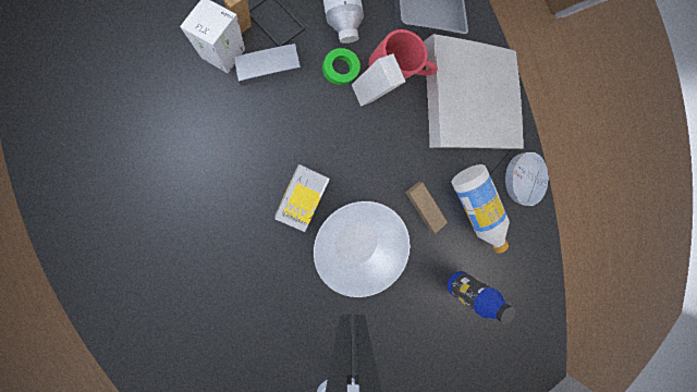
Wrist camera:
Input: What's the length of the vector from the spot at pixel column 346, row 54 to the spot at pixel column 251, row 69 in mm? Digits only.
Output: 151
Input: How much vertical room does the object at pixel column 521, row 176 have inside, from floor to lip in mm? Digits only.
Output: 22
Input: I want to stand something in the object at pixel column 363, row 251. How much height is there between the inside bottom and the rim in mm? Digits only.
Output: 46
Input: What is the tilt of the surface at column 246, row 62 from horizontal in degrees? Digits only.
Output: 0
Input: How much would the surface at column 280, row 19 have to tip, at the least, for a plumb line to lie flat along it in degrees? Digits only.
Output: 90
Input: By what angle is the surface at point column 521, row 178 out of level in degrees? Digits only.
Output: 0
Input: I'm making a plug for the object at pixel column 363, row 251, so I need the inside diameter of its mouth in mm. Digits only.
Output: 148
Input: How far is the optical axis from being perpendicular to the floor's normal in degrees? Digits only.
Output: 76
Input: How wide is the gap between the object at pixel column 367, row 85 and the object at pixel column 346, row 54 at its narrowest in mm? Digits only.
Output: 5
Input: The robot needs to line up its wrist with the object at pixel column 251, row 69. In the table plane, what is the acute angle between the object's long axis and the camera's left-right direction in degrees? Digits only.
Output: 13
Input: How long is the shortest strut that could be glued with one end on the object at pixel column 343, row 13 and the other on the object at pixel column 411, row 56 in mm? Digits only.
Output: 32
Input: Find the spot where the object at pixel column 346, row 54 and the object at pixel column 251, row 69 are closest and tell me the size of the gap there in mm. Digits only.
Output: 39
